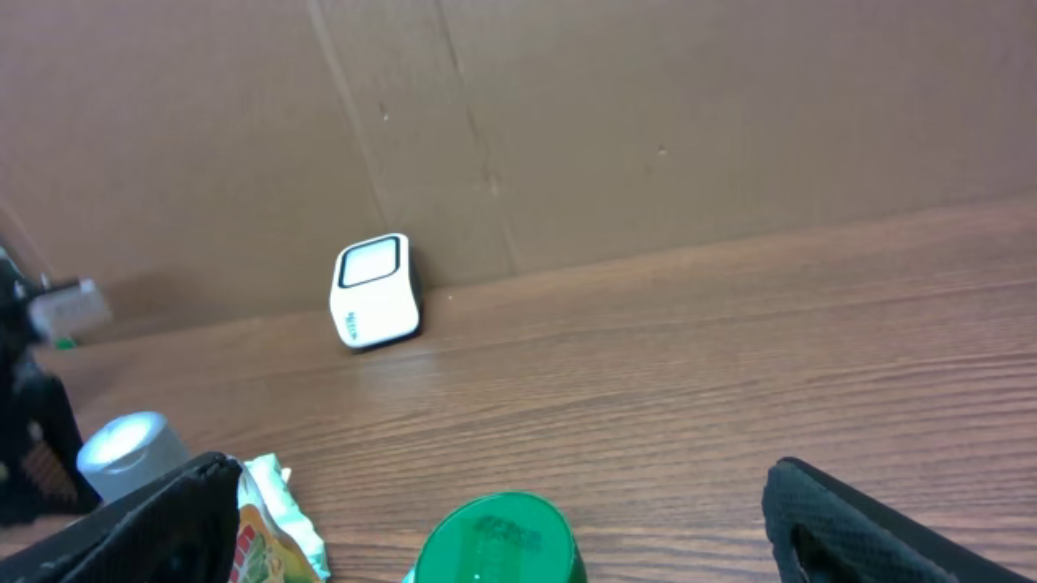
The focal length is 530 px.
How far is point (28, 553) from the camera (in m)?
0.058
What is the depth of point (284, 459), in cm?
43.9
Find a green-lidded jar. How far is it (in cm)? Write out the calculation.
Pixel: (503, 541)
Opposite edges: (428, 537), (574, 537)
Size in pixels = 574 - 428 = 146 px
Real size ≈ 6.2 cm
Distance from the camera = focal length × real size / size in pixels = 530 × 6.2 / 146 = 22.5 cm
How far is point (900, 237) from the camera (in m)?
0.502
